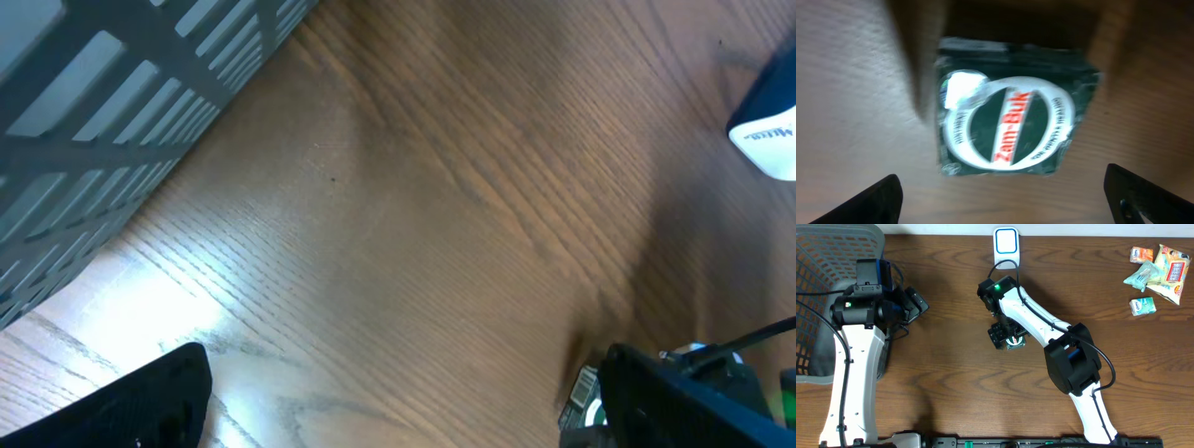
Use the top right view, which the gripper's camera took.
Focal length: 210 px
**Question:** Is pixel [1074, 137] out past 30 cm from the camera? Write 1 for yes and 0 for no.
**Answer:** 0

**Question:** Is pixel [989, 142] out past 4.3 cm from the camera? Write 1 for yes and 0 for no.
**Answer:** 1

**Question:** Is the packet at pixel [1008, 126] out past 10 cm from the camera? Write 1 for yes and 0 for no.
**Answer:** 0

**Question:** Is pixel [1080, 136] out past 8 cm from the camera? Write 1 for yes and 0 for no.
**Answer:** 1

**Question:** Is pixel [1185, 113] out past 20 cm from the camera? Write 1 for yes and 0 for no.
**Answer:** 0

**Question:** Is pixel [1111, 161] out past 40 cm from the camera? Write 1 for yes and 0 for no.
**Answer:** 0

